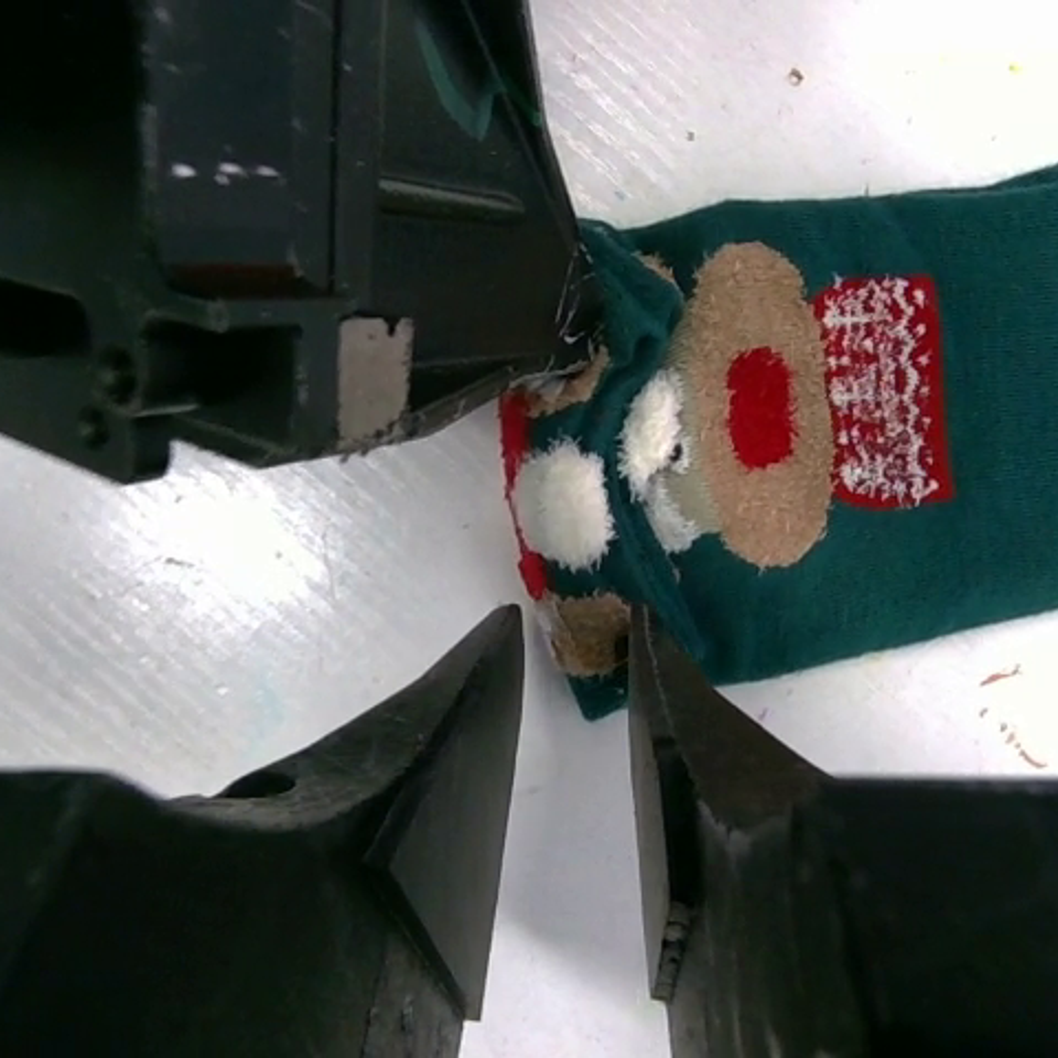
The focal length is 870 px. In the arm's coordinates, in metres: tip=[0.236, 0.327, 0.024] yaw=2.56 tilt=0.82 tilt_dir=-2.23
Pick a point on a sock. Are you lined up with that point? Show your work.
Sock: pixel (862, 424)
Going straight down, the gripper lands at: (572, 628)
Offset right in the picture ≈ 0.052 m
Offset up in the picture ≈ 0.036 m
Picture right, in the arm's axes = (cos(yaw), sin(yaw)) = (cos(2.56), sin(2.56)) = (-0.836, 0.549)
Picture up, in the arm's axes = (-sin(yaw), cos(yaw)) = (-0.549, -0.836)
Move = offset right × picture right + offset up × picture up = 0.052 × (-0.836, 0.549) + 0.036 × (-0.549, -0.836) = (-0.063, -0.002) m
Goal = tip + move = (0.236, 0.327) + (-0.063, -0.002) = (0.173, 0.325) m
Distance to move = √((-0.063)² + (-0.002)²) = 0.063 m
Lined up (within 0.02 m)? 0.063 ≥ 0.02, so no
